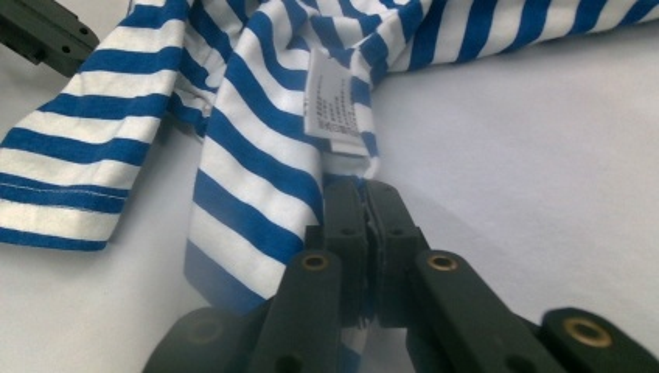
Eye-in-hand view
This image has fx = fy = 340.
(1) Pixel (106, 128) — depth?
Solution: ~0.129 metres.
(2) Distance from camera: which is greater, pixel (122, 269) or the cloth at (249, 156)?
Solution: Pixel (122, 269).
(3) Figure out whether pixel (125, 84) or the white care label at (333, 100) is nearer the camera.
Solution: The white care label at (333, 100).
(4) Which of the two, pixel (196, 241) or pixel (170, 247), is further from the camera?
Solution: Pixel (170, 247).
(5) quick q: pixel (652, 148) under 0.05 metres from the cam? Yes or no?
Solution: No.
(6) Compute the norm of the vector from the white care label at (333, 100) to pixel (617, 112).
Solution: ~0.101 metres.
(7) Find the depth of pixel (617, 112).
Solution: ~0.118 metres.
